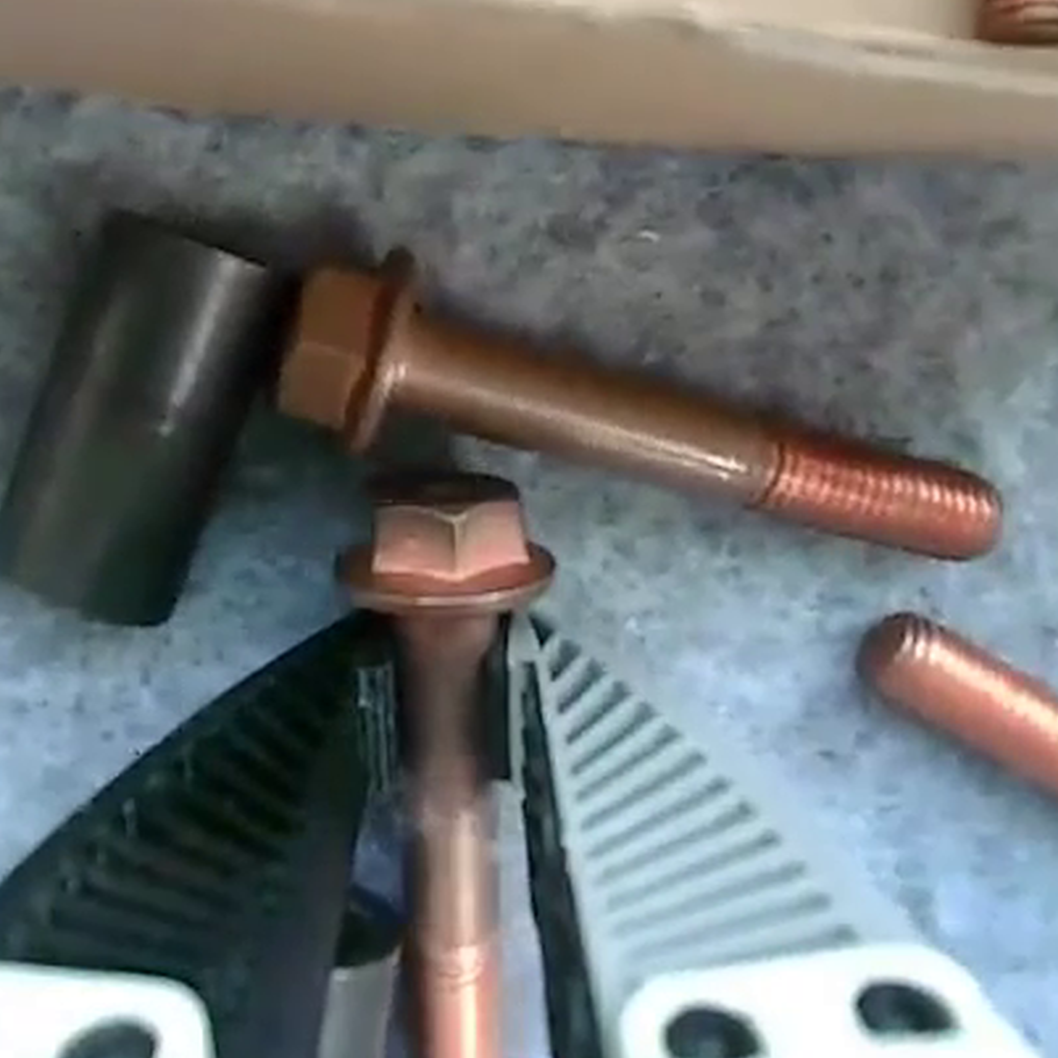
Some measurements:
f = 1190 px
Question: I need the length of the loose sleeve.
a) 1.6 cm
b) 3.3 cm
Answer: b)

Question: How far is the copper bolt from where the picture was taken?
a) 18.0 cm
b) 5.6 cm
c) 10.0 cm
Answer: c)

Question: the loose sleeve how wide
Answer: 1.6 cm

